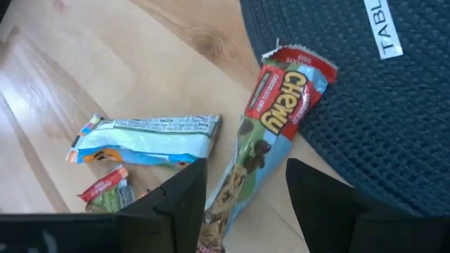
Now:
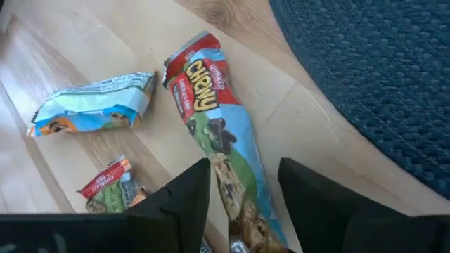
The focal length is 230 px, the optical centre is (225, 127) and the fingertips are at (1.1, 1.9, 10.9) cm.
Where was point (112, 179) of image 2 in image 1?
[109, 185]
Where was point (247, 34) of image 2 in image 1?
[232, 67]
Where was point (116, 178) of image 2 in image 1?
[113, 184]
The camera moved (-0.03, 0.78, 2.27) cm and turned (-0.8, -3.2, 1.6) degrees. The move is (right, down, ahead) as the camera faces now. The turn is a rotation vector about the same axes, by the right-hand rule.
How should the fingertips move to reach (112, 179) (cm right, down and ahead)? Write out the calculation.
Match in image 1: (109, 185)
Lens distortion: small
Without the rotation = (109, 185) rotated by (0.8, 3.2, -1.6) degrees = (127, 183)
Disparity in x = 127 − 112 = 15 px
Pixels from centre = 127 − 225 = -98 px
Depth = (focal length × move right − pixels from centre × move ahead) / disparity = (230 × (-0.03) − (-98) × 2.27) / 15 = (-6.9 − (-222.46)) / 15 = 215.56 / 15 = 14.4 cm
Right of the camera ≈ -7.3 cm
Down from the camera ≈ 3.2 cm
From the fingertips = (right, down, depth) − fingertips = (-7.3, 3.2, 14.4) − (1.1, 1.9, 10.9) = (-8.4, 1.3, 3.5) cm
Would closing now pinch that exact spot? no
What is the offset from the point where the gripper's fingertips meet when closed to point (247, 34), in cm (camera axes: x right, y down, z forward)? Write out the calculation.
Match in image 1: (232, 67)
Lens distortion: small
Without the rotation = (232, 67) rotated by (0.8, 3.2, -1.6) degrees = (243, 63)
Disparity in y = 63 − 34 = 29 px
Pixels from centre = 63 − 127 = -64 px
Depth = (focal length × move down − pixels from centre × move ahead) / disparity = (230 × 0.78 − (-64) × 2.27) / 29 = (179.4 − (-145.28)) / 29 = 324.68 / 29 = 11.2 cm
Right of the camera = (x − centre x) × depth / focal length = (247 − 225) × 11.2 / 230 = 1.1 cm
Down from the camera = (y − centre y) × depth / focal length = (34 − 127) × 11.2 / 230 = -4.5 cm
From the fingertips = (right, down, depth) − fingertips = (1.1, -4.5, 11.2) − (1.1, 1.9, 10.9) = (0.0, -6.4, 0.3) cm
Would closing now pinch that exact spot? no
